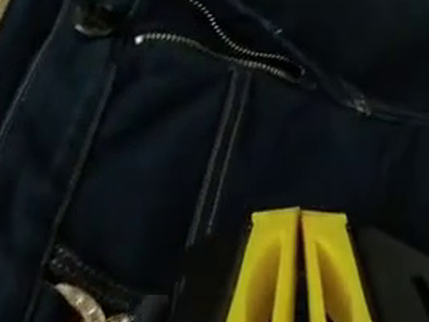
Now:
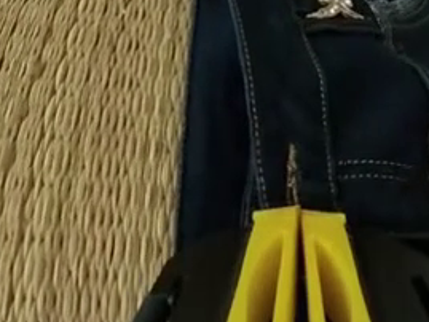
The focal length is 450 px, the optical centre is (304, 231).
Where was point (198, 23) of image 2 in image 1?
out of view
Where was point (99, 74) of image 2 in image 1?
out of view
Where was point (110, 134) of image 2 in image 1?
out of view
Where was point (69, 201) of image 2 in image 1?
out of view
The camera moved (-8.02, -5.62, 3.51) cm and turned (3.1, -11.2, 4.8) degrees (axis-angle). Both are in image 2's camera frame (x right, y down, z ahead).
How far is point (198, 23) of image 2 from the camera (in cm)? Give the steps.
In image 1: out of view, so can't triangulate
Depth ≈ 27.1 cm
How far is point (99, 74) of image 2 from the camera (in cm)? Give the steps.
In image 1: out of view, so can't triangulate
Depth ≈ 23.2 cm
